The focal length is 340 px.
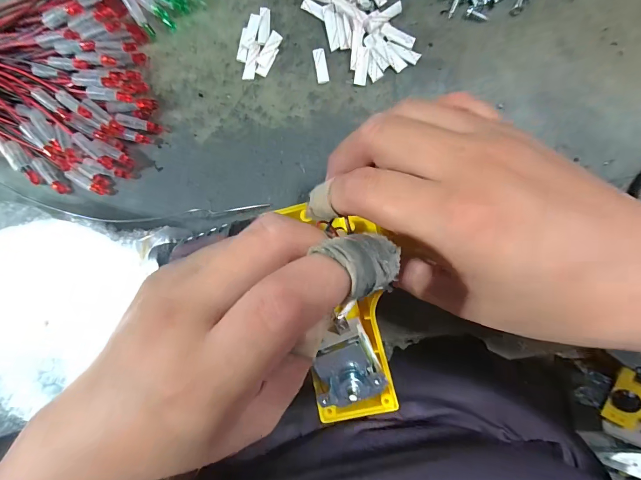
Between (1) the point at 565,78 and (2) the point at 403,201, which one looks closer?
(2) the point at 403,201

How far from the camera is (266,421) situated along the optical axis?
144mm

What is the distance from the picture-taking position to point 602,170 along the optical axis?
19.9 centimetres

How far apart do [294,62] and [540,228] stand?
0.173 metres

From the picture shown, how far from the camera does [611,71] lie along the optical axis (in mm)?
203

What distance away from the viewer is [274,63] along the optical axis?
21.1 cm

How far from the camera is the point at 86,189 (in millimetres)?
210

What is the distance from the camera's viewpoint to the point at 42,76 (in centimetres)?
20.1

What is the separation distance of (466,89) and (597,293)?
14.7 centimetres

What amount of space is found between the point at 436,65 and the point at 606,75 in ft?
0.334

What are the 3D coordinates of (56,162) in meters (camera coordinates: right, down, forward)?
(-0.160, -0.047, 0.204)

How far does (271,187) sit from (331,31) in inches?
4.08

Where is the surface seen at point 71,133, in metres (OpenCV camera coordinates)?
(-0.147, -0.063, 0.199)

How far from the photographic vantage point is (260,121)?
0.690 feet

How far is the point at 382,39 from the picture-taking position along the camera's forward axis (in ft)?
0.677

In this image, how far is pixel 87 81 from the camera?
0.643 ft

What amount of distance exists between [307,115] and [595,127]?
0.572 feet

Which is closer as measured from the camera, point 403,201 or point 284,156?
point 403,201

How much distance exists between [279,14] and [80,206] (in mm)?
174

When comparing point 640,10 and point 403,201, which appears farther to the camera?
point 640,10

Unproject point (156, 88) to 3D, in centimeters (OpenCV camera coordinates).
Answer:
(-10.4, -9.6, 21.3)
